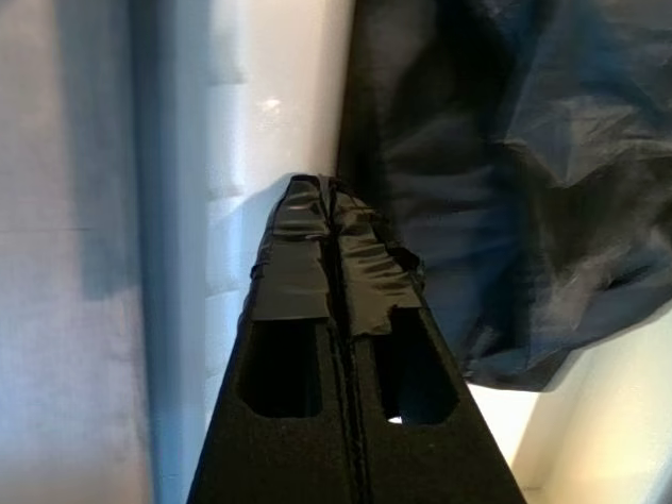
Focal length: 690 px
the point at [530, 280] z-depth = 19.5 cm
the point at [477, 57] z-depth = 17.3 cm
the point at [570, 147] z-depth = 17.9 cm
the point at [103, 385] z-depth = 66.3 cm
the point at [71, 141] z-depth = 52.1 cm
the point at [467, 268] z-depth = 19.9 cm
